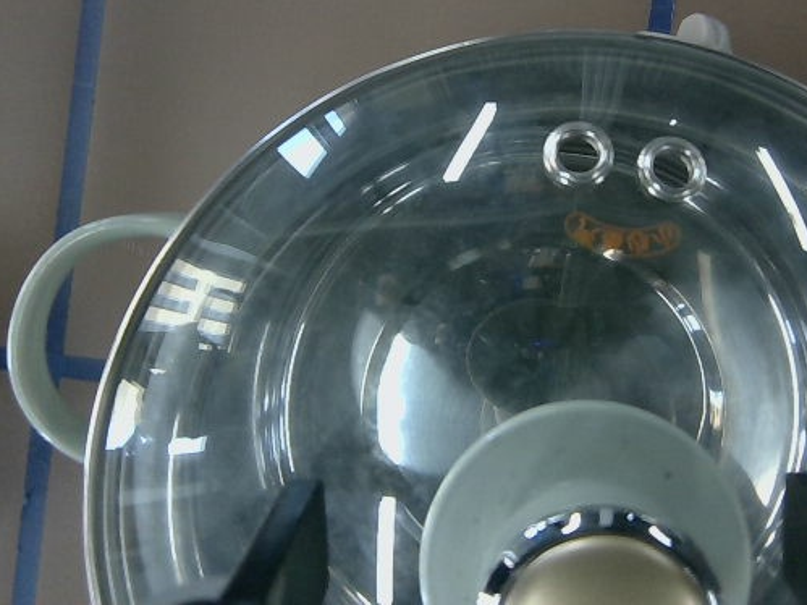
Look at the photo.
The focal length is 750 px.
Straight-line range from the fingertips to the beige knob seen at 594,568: 0.9 inches.
